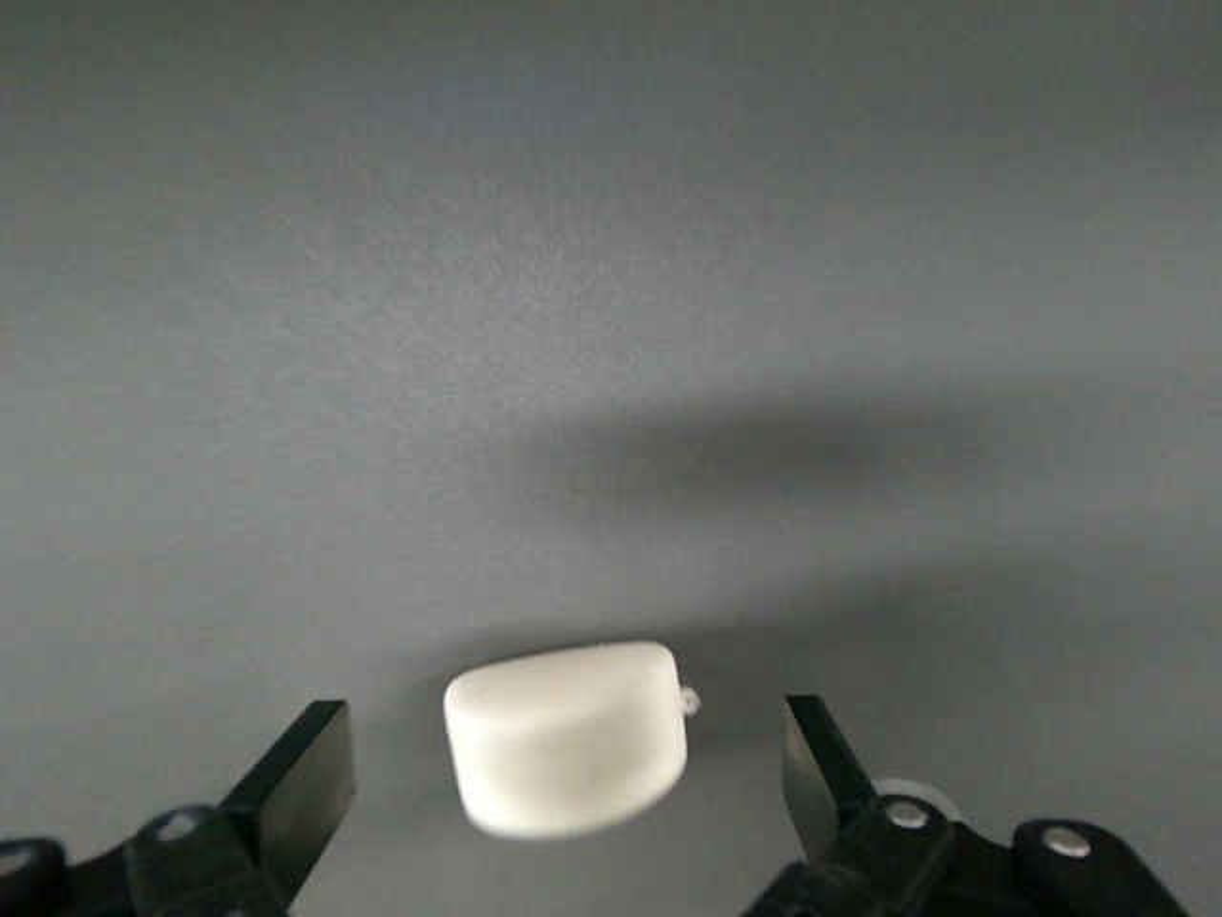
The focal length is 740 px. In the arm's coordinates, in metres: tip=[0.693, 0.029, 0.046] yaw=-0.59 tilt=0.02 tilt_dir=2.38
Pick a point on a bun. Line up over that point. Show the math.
Bun: at (566, 740)
Where the gripper would land: (577, 710)
Gap right in the image: about -0.003 m
Gap up in the image: about -0.007 m
Image right, in the arm's axes = (cos(yaw), sin(yaw)) = (cos(-0.59), sin(-0.59)) = (0.831, -0.556)
Image up, in the arm's axes = (-sin(yaw), cos(yaw)) = (0.556, 0.831)
Move = gap right * image right + gap up * image up = -0.003 * (0.831, -0.556) + (-0.007) * (0.556, 0.831) = (-0.006, -0.004) m
New position = tip + move = (0.693, 0.029) + (-0.006, -0.004) = (0.687, 0.025) m
Length of the move = sqrt((-0.006)^2 + (-0.004)^2) = 0.007 m
Lined up before the move (within 0.02 m)? 0.007 < 0.02, so yes
